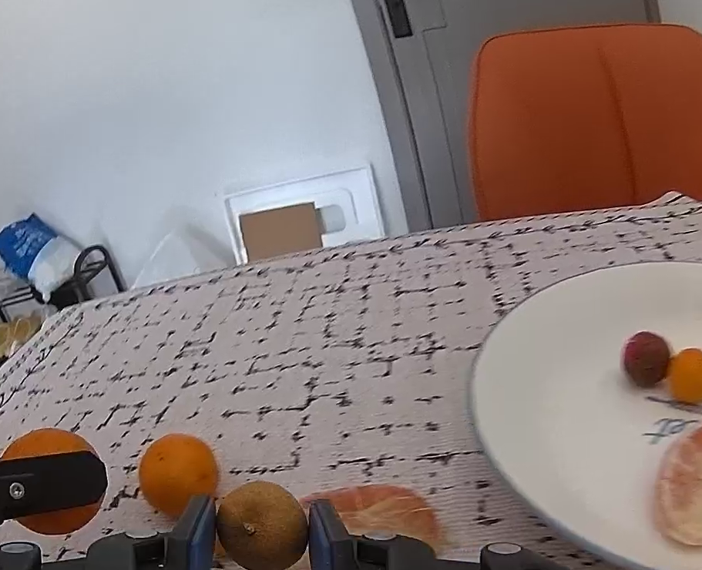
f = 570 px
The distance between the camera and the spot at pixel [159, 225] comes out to 6.0ft.
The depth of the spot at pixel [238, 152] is 5.6ft.
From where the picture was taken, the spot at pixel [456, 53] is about 5.0ft away.
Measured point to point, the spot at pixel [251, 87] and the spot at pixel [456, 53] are 2.0ft apart.
